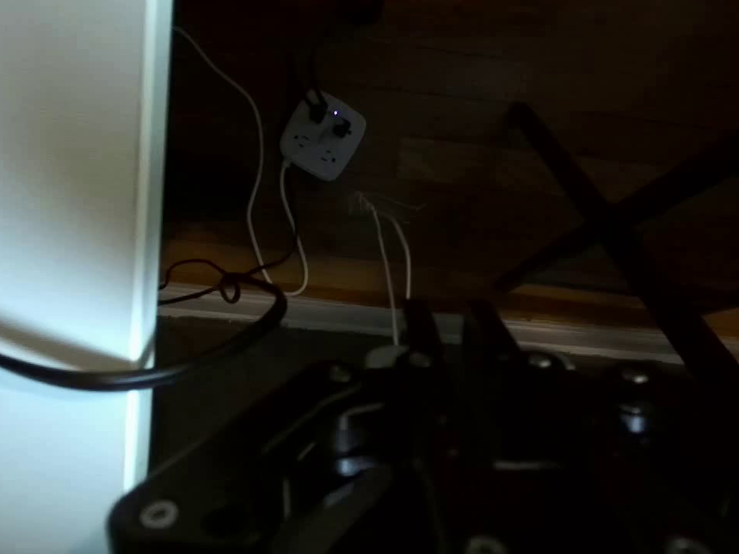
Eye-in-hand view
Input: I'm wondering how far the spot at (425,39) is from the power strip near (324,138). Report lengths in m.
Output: 0.196 metres.
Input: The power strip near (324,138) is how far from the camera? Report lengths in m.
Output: 0.808 metres.
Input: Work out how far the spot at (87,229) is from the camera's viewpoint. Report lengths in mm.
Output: 132 millimetres.
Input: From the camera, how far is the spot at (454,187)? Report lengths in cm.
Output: 86.5 centimetres.
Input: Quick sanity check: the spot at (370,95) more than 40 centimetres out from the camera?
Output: Yes.
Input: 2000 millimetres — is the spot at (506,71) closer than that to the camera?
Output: Yes.
